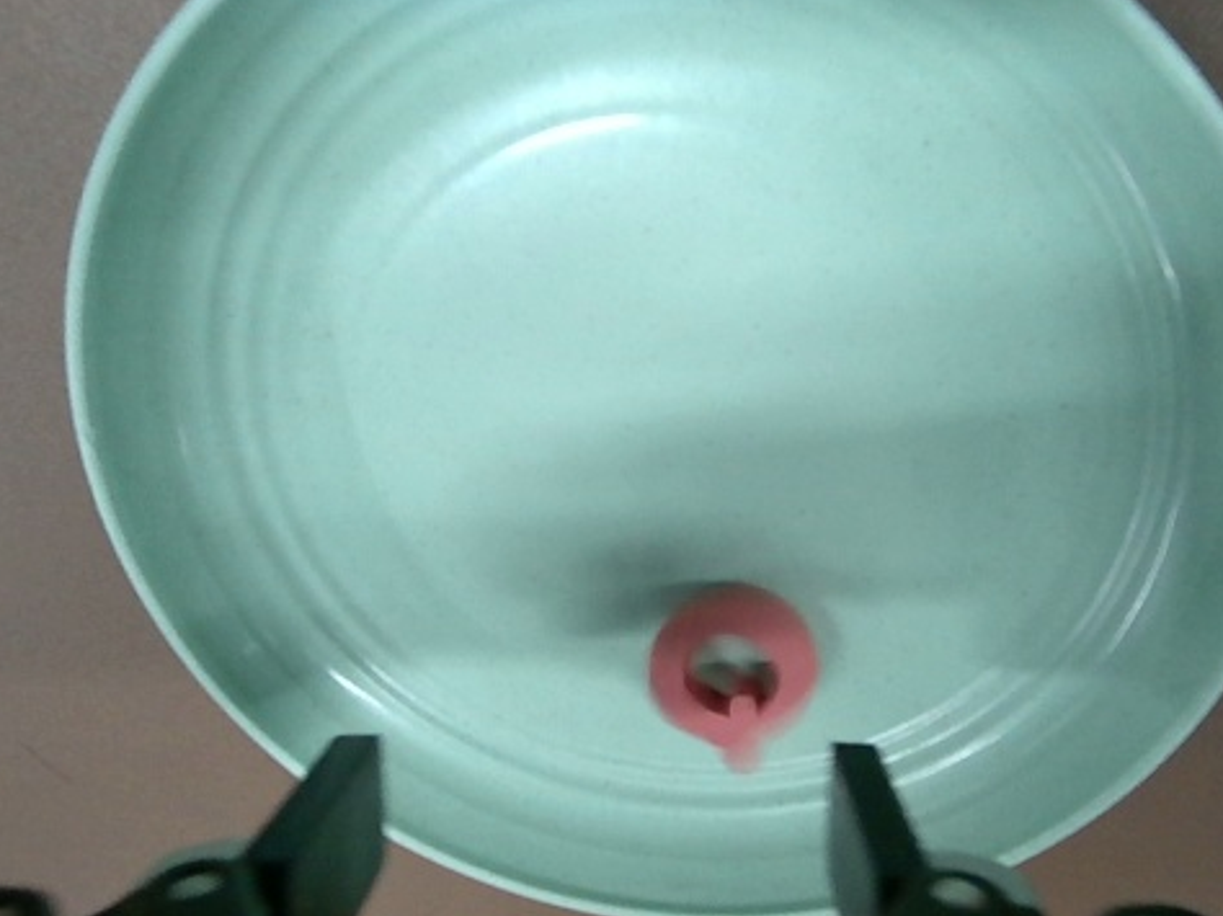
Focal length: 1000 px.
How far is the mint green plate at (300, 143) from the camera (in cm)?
15.3
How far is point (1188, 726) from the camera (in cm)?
16.6
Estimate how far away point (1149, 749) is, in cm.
17.1
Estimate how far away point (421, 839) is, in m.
0.208
